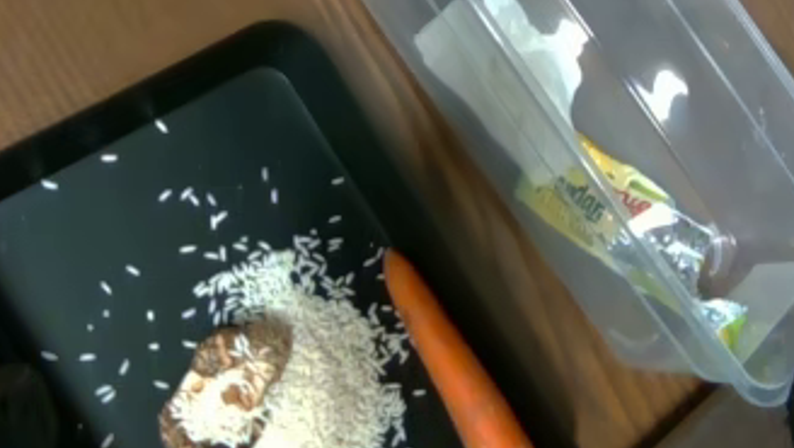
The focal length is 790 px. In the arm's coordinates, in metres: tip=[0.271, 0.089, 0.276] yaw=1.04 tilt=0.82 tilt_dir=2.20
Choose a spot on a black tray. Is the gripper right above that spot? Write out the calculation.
Black tray: at (18, 243)
Where the gripper would land: (168, 362)
Error right in the image ≈ -0.067 m
Error up in the image ≈ 0.049 m
Image right, in the arm's axes = (cos(yaw), sin(yaw)) = (cos(1.04), sin(1.04)) = (0.506, 0.862)
Image up, in the arm's axes = (-sin(yaw), cos(yaw)) = (-0.862, 0.506)
Move = error right × image right + error up × image up = -0.067 × (0.506, 0.862) + 0.049 × (-0.862, 0.506) = (-0.076, -0.033) m
Goal = tip + move = (0.271, 0.089) + (-0.076, -0.033) = (0.195, 0.056) m
Distance to move = √((-0.076)² + (-0.033)²) = 0.083 m
Lined up (within 0.02 m)? 0.083 ≥ 0.02, so no
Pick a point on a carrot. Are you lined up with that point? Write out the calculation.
Carrot: at (497, 444)
Where the gripper would land: (168, 362)
Error right in the image ≈ 0.148 m
Error up in the image ≈ -0.037 m
Image right, in the arm's axes = (cos(yaw), sin(yaw)) = (cos(1.04), sin(1.04)) = (0.506, 0.862)
Image up, in the arm's axes = (-sin(yaw), cos(yaw)) = (-0.862, 0.506)
Move = error right × image right + error up × image up = 0.148 × (0.506, 0.862) + (-0.037) × (-0.862, 0.506) = (0.107, 0.109) m
Goal = tip + move = (0.271, 0.089) + (0.107, 0.109) = (0.378, 0.198) m
Distance to move = √(0.107² + 0.109²) = 0.153 m
Lined up (within 0.02 m)? 0.153 ≥ 0.02, so no
